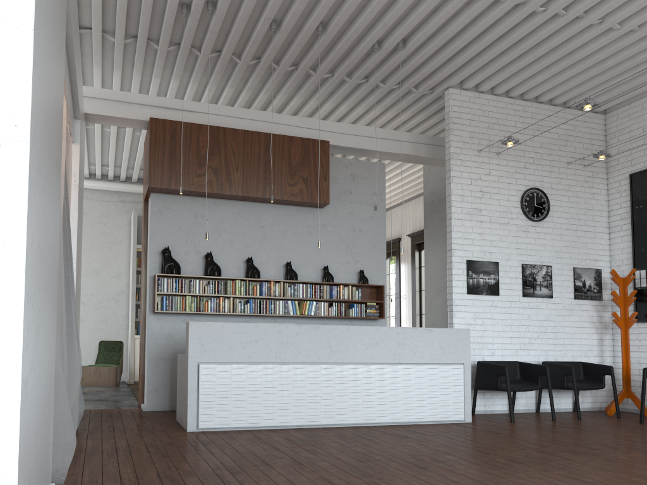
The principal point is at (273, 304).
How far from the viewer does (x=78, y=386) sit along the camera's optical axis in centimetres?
513

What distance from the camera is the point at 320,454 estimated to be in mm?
4674

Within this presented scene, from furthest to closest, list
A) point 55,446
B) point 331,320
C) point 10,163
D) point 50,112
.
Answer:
point 331,320
point 55,446
point 50,112
point 10,163

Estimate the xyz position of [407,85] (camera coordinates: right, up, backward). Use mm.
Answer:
(1922, 3059, -7755)

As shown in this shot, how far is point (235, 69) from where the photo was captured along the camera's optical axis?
294 inches

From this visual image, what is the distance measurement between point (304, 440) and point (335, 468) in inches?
46.4

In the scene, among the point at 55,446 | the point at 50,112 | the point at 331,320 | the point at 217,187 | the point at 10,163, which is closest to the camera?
the point at 10,163

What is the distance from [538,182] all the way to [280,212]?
3.81 meters

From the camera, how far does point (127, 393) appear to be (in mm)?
9776

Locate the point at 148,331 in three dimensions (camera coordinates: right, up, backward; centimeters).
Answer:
(-165, -37, -736)

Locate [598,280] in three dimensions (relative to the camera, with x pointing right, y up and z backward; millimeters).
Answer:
(4893, 349, -8326)

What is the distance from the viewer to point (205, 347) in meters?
5.82

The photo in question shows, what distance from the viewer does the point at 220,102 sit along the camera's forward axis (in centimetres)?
843

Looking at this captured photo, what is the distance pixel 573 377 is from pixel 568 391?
38.0 inches

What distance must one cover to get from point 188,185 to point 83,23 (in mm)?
2218

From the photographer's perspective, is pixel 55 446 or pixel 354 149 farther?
pixel 354 149

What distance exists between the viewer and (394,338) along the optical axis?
649cm

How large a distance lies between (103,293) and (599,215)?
972 centimetres

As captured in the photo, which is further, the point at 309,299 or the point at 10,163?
the point at 309,299

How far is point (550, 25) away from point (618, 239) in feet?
11.8

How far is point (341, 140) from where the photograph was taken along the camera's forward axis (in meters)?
8.31

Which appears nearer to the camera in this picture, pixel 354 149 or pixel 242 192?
pixel 242 192

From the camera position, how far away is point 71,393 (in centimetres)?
464
